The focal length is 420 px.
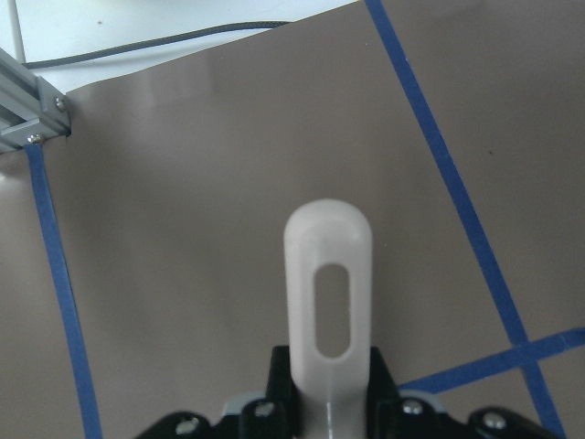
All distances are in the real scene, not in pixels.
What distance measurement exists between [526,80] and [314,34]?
0.445 feet

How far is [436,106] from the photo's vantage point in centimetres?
26.2

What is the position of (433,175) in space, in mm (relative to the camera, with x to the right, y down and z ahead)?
(84, -27, 254)

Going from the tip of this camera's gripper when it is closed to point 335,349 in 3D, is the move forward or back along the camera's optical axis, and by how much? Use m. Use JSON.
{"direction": "forward", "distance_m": 0.052}

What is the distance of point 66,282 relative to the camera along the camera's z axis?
260 mm

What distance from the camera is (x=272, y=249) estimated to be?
254mm

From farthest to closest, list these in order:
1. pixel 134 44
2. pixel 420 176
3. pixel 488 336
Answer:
pixel 134 44 > pixel 420 176 > pixel 488 336

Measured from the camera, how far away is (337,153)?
0.261 meters

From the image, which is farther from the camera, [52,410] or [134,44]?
[134,44]

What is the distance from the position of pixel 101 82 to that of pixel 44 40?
0.138m

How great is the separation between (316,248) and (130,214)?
17.3 centimetres

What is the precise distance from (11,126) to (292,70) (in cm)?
17.4

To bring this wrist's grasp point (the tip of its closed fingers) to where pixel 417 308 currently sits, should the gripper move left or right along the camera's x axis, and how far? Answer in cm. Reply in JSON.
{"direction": "right", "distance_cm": 5.7}

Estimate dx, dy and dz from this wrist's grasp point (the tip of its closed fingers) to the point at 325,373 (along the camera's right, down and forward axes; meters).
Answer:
(-0.002, -0.011, -0.030)

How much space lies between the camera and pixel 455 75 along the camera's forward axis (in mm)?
265

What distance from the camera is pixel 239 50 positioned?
0.921 ft

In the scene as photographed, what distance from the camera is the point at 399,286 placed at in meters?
0.243

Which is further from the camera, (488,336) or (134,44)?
(134,44)

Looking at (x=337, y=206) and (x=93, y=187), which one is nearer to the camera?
(x=337, y=206)

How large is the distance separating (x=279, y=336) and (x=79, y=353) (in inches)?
4.69

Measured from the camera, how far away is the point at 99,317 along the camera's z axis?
0.254m

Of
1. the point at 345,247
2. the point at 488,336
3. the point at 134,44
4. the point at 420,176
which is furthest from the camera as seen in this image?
the point at 134,44

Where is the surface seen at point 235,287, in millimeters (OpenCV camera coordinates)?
(-34, 39, 251)

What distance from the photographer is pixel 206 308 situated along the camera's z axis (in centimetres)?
25.0

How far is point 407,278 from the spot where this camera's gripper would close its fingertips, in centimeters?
10.1

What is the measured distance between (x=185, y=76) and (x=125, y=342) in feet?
0.565

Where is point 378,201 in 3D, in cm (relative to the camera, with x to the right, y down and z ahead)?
(5.1, -1.2, 25.3)
